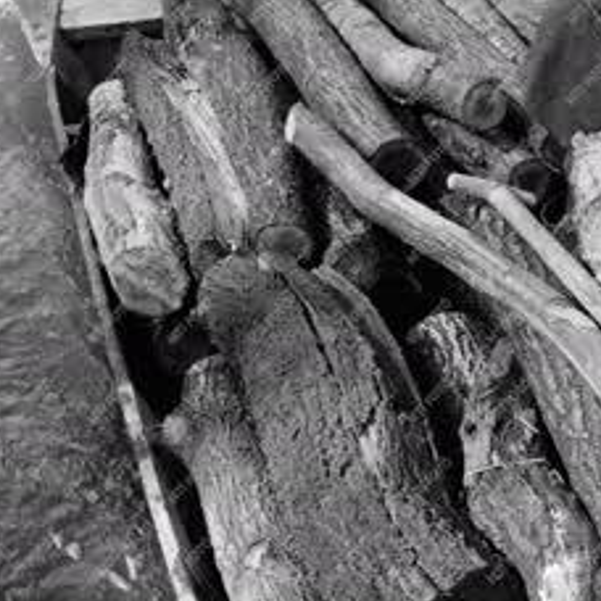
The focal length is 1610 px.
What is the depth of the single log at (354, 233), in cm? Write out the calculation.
Edge pixels: (315, 200), (393, 274)
Physical size ≈ 36.3 cm
Apparent size = √((393 − 315)² + (274 − 200)²) = 108 px
Depth = focal length × physical size ÷ apparent size = 1610 × 36.3 ÷ 108 = 541.1 cm
